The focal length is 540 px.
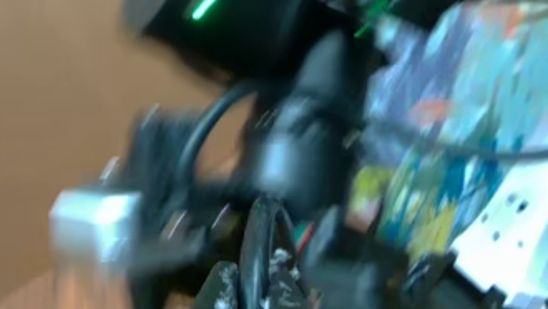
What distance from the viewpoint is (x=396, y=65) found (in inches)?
41.10

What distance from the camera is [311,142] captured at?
236 mm

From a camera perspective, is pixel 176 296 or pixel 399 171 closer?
pixel 176 296

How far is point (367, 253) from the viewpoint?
213mm

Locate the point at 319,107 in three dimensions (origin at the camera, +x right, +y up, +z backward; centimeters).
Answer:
(2.0, 2.1, -23.9)

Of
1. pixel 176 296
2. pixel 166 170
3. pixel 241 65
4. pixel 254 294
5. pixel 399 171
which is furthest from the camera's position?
pixel 399 171

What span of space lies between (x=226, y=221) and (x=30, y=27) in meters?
0.617

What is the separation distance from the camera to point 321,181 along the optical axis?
0.767ft

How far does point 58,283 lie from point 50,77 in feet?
1.075

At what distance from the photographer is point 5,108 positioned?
74.8 cm

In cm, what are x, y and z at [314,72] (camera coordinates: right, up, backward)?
(1.8, 3.8, -24.4)

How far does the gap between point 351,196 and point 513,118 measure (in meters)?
1.152

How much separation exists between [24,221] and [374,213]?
2.330 feet

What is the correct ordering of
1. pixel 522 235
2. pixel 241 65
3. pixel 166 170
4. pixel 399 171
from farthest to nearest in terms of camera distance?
pixel 399 171 > pixel 522 235 > pixel 241 65 > pixel 166 170

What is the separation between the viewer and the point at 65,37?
74.0 centimetres

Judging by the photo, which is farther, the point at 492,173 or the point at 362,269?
the point at 492,173

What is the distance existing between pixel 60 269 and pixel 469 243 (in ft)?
2.215

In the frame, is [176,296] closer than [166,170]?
No

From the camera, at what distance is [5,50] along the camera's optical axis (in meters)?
0.714

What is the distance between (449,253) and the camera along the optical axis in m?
0.441

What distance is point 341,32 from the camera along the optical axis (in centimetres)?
25.1

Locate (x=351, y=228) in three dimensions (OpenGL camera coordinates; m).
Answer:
(0.029, -0.028, -0.209)

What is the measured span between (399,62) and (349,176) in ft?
2.761
